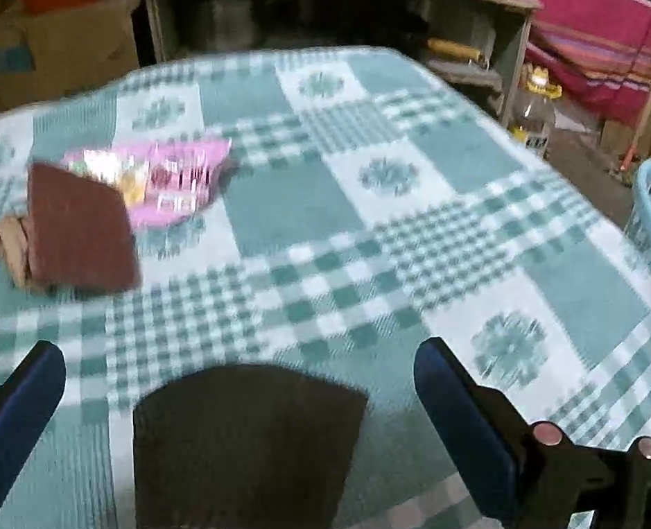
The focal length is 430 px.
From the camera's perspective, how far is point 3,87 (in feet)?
1.772

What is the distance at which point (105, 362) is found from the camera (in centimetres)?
18.3

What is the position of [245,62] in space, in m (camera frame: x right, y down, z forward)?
(-0.074, -0.202, 0.391)

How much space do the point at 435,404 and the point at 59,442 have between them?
0.512 feet

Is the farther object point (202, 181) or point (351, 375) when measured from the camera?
point (202, 181)

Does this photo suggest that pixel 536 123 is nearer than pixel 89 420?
No

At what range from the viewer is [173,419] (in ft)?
0.424

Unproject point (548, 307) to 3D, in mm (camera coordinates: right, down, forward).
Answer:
(133, 27, 229)

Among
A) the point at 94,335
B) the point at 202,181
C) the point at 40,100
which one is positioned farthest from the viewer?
the point at 40,100

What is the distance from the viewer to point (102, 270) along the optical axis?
0.201m

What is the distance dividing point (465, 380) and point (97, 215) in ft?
0.700

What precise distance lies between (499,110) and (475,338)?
2.610ft

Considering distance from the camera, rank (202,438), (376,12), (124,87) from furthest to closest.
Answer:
(376,12) → (124,87) → (202,438)

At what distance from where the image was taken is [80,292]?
0.208 meters

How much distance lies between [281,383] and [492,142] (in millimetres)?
293

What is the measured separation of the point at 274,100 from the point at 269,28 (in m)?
0.607

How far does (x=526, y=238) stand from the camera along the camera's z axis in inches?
10.52

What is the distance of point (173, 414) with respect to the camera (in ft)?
0.429

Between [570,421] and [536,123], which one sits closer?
[570,421]

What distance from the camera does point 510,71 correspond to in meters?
0.780

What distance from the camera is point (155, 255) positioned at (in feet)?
0.760

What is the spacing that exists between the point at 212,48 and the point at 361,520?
85.0 cm

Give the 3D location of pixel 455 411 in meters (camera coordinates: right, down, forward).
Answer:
(0.032, 0.035, 0.094)
